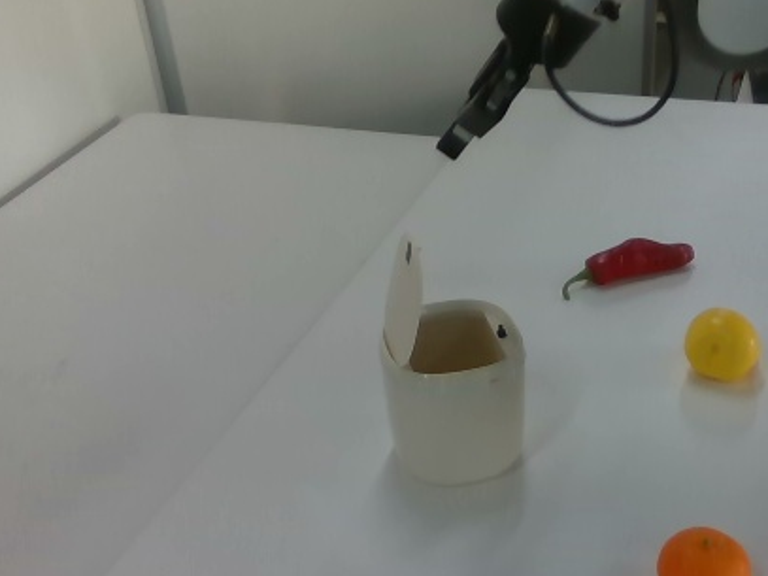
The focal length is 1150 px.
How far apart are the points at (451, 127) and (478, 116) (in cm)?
6.3
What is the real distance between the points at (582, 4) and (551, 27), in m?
0.03
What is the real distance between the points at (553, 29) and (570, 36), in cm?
1.5
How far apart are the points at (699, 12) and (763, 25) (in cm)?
4.3
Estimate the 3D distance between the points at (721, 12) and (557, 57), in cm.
17.7
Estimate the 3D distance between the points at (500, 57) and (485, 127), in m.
0.06
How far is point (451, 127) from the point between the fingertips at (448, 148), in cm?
2.6
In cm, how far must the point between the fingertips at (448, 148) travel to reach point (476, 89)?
7.4
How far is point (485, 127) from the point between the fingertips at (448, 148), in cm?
7.8
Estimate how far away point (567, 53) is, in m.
0.91
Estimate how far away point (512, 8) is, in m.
0.90
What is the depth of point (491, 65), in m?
0.94
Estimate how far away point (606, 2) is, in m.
0.87
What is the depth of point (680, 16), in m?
0.78
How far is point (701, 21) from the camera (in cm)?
77.1
